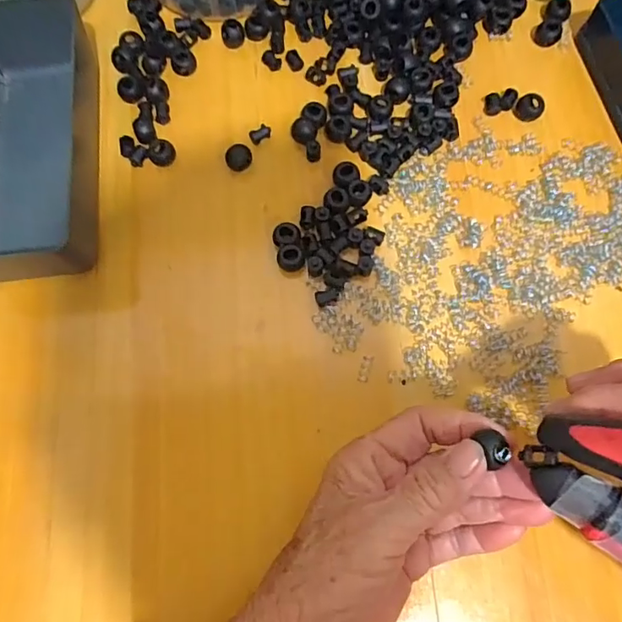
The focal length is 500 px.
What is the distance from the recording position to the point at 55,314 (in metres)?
0.322

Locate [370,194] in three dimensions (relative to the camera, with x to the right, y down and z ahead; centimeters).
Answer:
(3.9, -7.7, 33.2)

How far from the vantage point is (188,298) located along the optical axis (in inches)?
12.65

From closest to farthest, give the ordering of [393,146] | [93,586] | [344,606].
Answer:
[344,606], [93,586], [393,146]

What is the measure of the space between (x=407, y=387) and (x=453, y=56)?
23.9 cm

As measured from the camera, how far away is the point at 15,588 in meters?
0.278

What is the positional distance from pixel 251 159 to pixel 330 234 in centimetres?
7.8

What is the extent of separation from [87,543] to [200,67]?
327mm

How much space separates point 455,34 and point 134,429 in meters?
0.342

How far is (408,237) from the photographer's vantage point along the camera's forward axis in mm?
326

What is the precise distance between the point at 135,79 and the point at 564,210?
0.309 meters

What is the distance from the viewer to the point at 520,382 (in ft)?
0.973

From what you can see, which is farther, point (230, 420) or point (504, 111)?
point (504, 111)

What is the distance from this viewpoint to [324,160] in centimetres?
34.2

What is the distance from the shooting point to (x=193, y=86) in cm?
36.9

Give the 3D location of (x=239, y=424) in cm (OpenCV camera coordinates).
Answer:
(-4.2, 6.6, 29.4)

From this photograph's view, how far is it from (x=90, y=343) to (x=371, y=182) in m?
0.208

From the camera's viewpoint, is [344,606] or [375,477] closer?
[344,606]

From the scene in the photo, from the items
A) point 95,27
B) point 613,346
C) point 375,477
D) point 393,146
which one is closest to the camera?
point 375,477

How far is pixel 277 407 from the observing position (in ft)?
0.977

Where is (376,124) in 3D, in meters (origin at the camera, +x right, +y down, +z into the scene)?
(0.045, -0.127, 0.344)

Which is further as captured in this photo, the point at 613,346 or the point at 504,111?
the point at 504,111

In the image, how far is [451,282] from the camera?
0.316m
